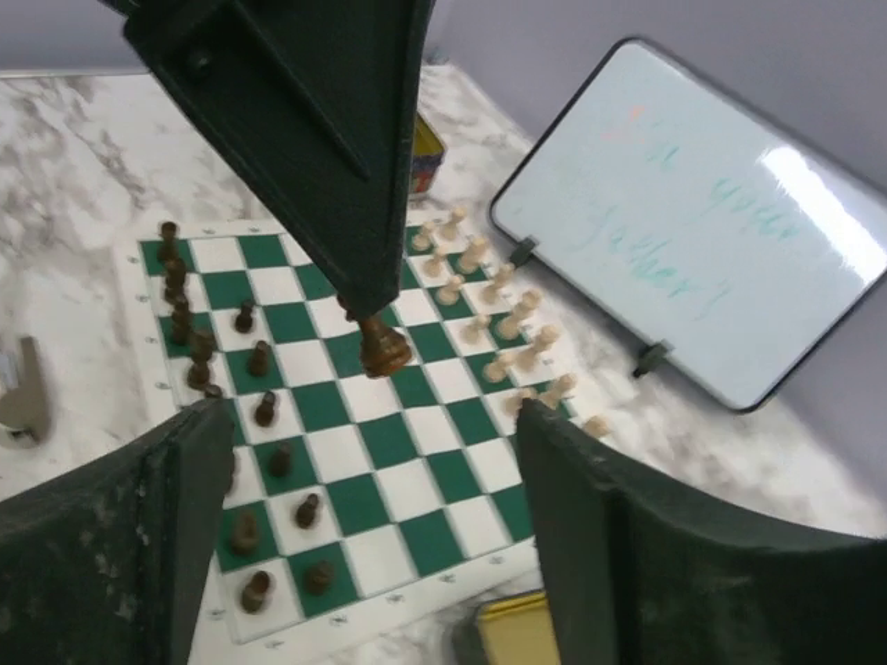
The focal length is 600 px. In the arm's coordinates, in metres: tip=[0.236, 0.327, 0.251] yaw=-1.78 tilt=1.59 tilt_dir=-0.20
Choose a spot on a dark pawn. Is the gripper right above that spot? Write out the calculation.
Dark pawn: pixel (318, 575)
Spot straight below the gripper: (245, 648)
Error right in the image ≈ 0.031 m
Error up in the image ≈ 0.035 m
Image right, in the arm's axes = (cos(yaw), sin(yaw)) = (cos(-1.78), sin(-1.78)) = (-0.208, -0.978)
Image up, in the arm's axes = (-sin(yaw), cos(yaw)) = (0.978, -0.208)
Move = error right · image right + error up · image up = 0.031 · (-0.208, -0.978) + 0.035 · (0.978, -0.208) = (0.028, -0.038) m
Target = tip + move = (0.236, 0.327) + (0.028, -0.038) = (0.264, 0.289) m
Distance to move = √(0.028² + (-0.038)²) = 0.047 m
Lined up (within 0.02 m)? 0.047 ≥ 0.02, so no
